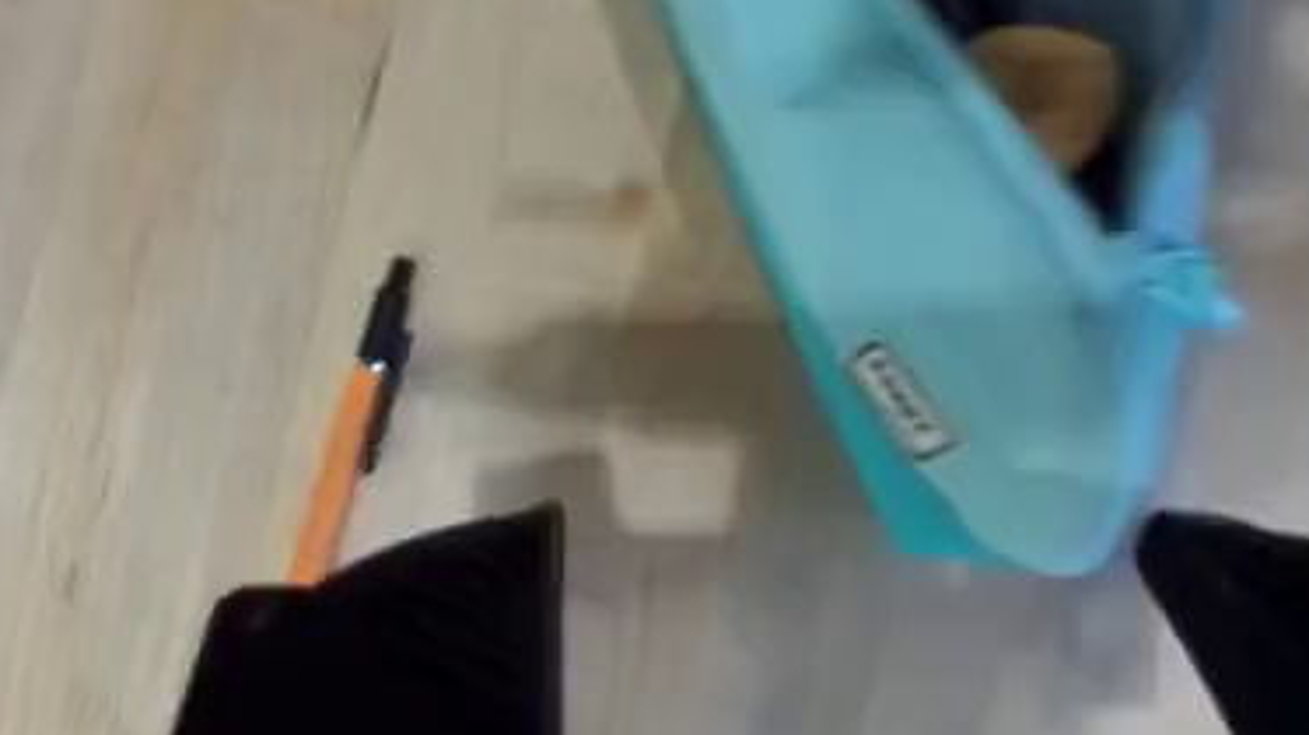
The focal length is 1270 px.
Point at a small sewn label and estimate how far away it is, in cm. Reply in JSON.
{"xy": [908, 411], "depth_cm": 32.0}
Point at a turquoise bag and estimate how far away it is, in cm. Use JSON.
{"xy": [992, 320], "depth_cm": 29.1}
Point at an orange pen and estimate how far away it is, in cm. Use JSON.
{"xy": [379, 362], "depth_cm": 37.2}
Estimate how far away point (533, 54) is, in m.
0.381
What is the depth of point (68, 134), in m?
0.396
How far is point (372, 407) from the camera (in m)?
0.372
